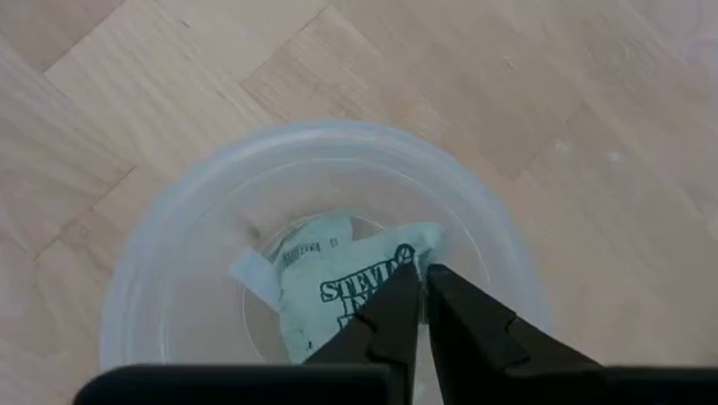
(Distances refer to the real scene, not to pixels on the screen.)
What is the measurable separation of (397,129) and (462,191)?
0.035 meters

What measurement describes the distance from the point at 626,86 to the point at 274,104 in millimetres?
148

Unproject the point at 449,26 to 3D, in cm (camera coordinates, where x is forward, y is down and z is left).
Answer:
(16.7, -7.2, -3.7)

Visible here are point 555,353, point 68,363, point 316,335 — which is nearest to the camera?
point 555,353

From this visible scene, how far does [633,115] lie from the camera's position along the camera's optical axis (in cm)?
16.9

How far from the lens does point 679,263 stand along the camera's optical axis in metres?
0.165

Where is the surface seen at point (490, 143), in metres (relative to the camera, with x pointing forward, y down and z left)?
(0.164, -0.024, -0.053)

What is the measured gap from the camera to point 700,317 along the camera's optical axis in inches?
6.45

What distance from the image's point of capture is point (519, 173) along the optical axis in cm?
16.4

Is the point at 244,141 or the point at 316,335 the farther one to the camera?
the point at 244,141

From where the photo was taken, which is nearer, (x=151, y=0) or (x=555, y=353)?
(x=555, y=353)

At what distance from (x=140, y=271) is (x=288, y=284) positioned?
57mm

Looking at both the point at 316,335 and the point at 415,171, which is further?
the point at 415,171

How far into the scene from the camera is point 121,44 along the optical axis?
158mm

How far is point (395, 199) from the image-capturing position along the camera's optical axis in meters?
0.161

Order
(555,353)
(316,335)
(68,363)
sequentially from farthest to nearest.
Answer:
(68,363) > (316,335) > (555,353)

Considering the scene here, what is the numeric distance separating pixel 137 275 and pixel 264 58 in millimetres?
93

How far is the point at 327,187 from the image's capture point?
15.9 cm

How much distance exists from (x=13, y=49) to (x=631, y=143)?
0.800 ft

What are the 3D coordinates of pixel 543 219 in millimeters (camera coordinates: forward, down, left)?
(163, 7, -75)

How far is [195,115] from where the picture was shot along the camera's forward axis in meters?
0.158

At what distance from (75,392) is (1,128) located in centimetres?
9.8

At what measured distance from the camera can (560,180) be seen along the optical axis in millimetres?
165
